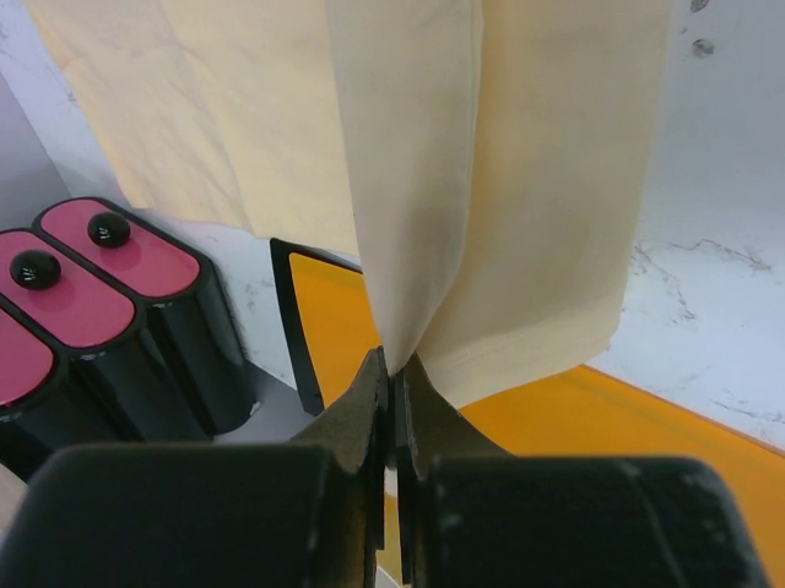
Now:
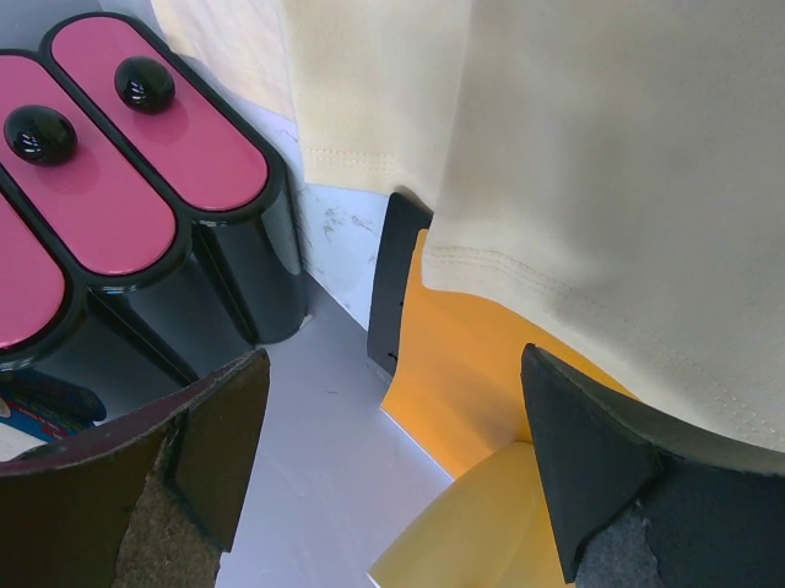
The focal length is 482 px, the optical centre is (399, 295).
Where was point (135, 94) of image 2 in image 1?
[102, 235]
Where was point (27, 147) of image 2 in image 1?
[26, 277]
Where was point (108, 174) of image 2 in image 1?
[83, 288]
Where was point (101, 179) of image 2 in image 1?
[78, 292]
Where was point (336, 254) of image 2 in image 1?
[262, 325]
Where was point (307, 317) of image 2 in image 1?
[255, 404]
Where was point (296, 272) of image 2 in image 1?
[238, 362]
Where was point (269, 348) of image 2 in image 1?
[226, 436]
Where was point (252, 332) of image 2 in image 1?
[208, 421]
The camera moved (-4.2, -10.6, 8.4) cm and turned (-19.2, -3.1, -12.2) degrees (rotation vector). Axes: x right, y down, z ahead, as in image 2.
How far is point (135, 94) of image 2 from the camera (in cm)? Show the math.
Same point in image 1: (102, 235)
Lens distortion: small
Without the rotation = (102, 235) rotated by (19.2, 3.1, 12.2) degrees = (141, -5)
Shift in y = -5 - 94 = -99 px
Pixels from centre = -5 - 295 = -300 px
Depth = (focal length · move down - pixels from centre · move ahead) / shift = (482 · (-10.6) - (-300) · 8.4) / (-99) = (-5109.2 - (-2520)) / (-99) = -2589.2 / (-99) = 26.2 cm
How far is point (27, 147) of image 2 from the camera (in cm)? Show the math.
Same point in image 1: (26, 277)
Lens distortion: small
Without the rotation = (26, 277) rotated by (19.2, 3.1, 12.2) degrees = (62, 28)
Shift in y = 28 - 147 = -119 px
Pixels from centre = 28 - 295 = -267 px
Depth = (focal length · move down - pixels from centre · move ahead) / shift = (482 · (-10.6) - (-267) · 8.4) / (-119) = (-5109.2 - (-2242.8)) / (-119) = -2866.4 / (-119) = 24.1 cm
